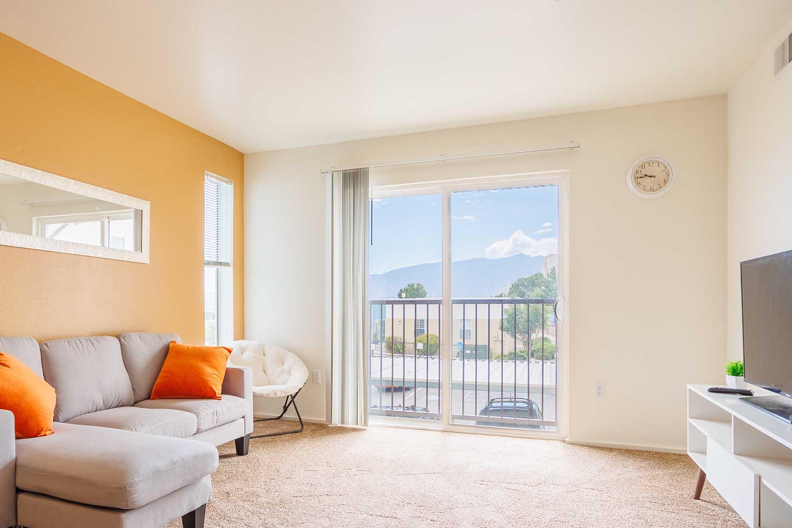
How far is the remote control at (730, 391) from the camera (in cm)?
272.5
